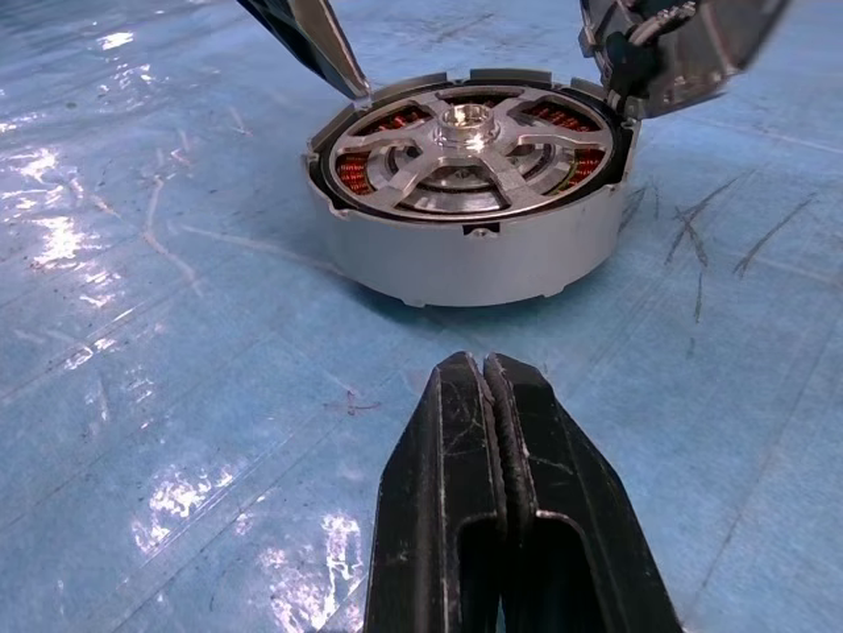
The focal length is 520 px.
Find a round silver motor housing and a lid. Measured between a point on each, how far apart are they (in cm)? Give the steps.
Round silver motor housing: pixel (516, 251), depth ≈ 12.2 cm
Lid: pixel (665, 56), depth ≈ 13.4 cm
Gap across the image ≈ 6.7 cm
Depth gap = 13.4 − 12.2 = 1.2 cm
Straight-line distance = √(gap across the image² + depth gap²) = √(6.7² + 1.2²) = 6.8 cm
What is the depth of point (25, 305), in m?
0.171
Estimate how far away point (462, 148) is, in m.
0.144
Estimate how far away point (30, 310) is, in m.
0.169
